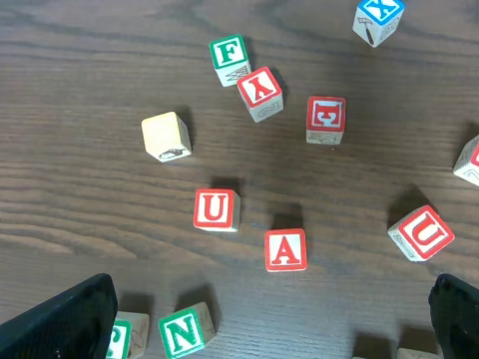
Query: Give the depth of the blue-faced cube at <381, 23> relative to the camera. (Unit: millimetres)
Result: 276 millimetres
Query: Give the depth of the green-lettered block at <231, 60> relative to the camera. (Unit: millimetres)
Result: 283 millimetres
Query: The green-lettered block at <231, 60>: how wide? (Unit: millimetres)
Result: 30 millimetres
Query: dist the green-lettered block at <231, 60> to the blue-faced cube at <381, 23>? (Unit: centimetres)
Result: 13.3 centimetres
